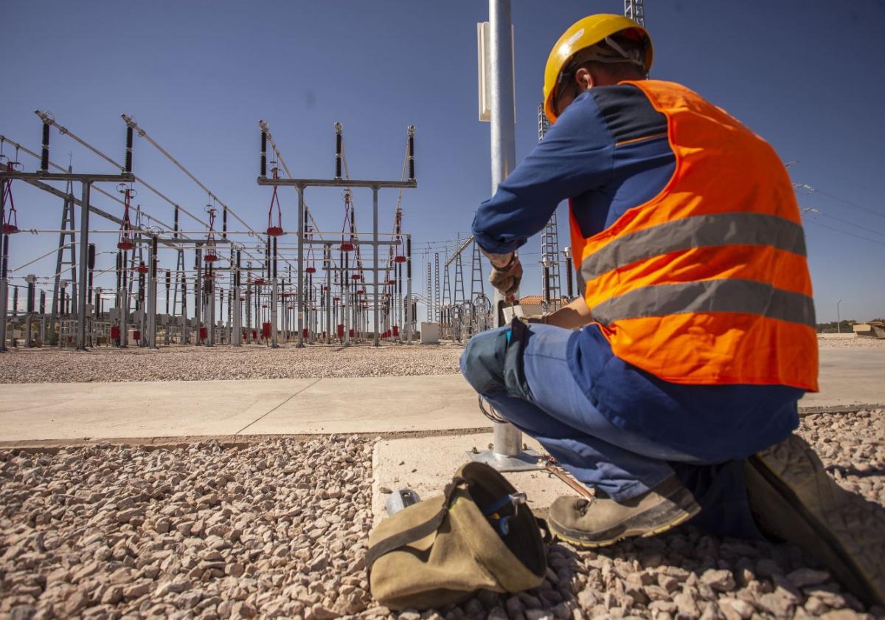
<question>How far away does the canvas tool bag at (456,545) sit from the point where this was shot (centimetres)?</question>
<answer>104.3 cm.</answer>
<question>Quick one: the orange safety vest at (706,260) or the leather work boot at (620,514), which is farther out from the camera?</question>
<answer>The leather work boot.</answer>
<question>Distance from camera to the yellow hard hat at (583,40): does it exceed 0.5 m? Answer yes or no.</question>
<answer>Yes.</answer>
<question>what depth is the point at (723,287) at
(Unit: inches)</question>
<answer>35.9 in.</answer>
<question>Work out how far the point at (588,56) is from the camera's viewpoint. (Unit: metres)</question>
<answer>1.285 m.</answer>
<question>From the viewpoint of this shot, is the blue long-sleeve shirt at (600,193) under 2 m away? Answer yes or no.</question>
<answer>Yes.</answer>
